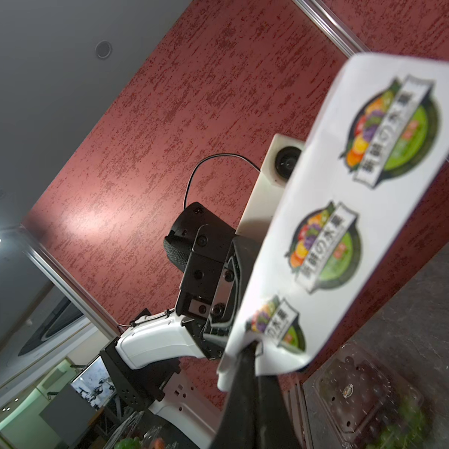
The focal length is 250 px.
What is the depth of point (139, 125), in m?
0.742
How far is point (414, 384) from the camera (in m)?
0.471
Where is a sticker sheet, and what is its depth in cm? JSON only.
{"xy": [400, 105], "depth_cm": 5.6}
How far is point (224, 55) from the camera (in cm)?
71.1
